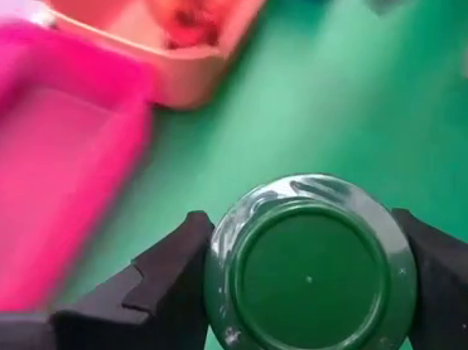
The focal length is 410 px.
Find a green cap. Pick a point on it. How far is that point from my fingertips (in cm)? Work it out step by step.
Where the fingertips would meet: at (299, 232), depth: about 11.0 cm
Green cap: at (312, 282), depth: about 7.9 cm
Ahead = object depth - fingertip depth = 7.9 - 11.0 = -3.1 cm
Right of the fingertips: about 0.0 cm
Down from the fingertips: about 0.5 cm
Total distance = sqrt(ahead^2 + right^2 + down^2) = sqrt((-3.1)^2 + 0.0^2 + 0.5^2) = 3.1 cm
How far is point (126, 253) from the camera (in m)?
0.284
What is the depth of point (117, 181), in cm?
30.5
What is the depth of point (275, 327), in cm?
7.9
